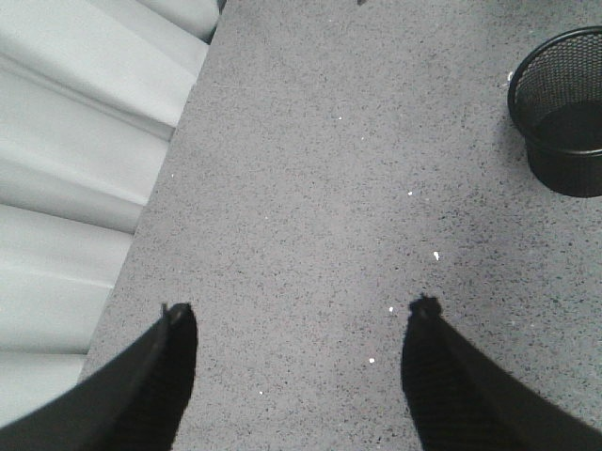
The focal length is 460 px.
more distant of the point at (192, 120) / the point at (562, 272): point at (192, 120)
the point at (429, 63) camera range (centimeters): 46.4
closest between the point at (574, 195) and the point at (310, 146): point at (574, 195)
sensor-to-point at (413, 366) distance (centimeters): 10.6
